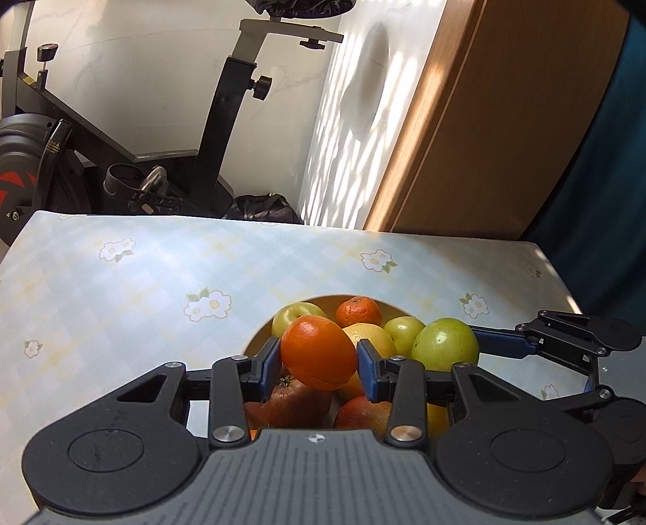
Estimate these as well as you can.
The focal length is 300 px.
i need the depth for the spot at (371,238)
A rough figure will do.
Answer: 16 in
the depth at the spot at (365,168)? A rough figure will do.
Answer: 21 in
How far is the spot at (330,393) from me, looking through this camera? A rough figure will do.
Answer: 7 in
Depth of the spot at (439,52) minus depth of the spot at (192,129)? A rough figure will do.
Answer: -22 in
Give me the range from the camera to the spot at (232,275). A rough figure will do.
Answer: 12 in
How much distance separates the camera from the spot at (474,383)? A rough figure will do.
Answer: 3 in
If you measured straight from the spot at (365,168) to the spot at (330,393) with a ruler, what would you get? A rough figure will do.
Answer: 18 in
